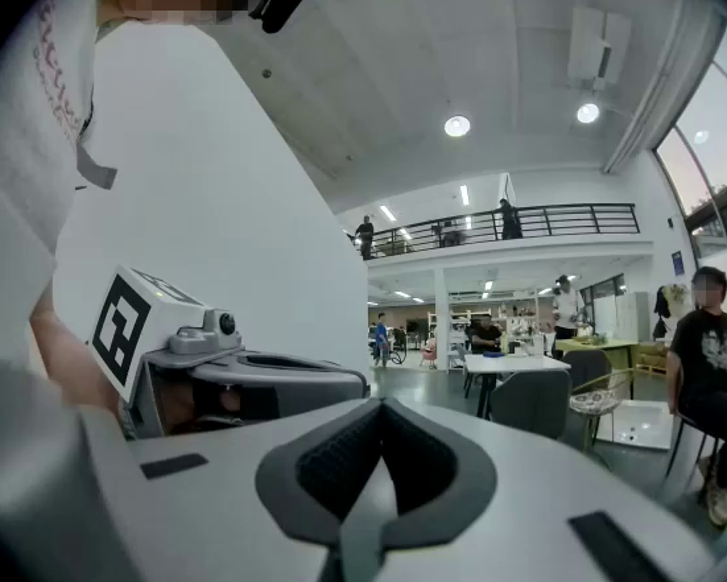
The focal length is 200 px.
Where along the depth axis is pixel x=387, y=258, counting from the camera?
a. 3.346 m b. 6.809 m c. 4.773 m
c.
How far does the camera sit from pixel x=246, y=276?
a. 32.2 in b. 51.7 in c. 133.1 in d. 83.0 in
b.
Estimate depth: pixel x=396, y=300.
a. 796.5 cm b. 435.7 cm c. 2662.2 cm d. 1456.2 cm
a.
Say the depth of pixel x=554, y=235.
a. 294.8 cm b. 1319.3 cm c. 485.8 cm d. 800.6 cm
a.
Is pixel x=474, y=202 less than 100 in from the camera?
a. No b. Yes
a.
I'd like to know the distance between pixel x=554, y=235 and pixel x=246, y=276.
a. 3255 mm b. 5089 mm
b.
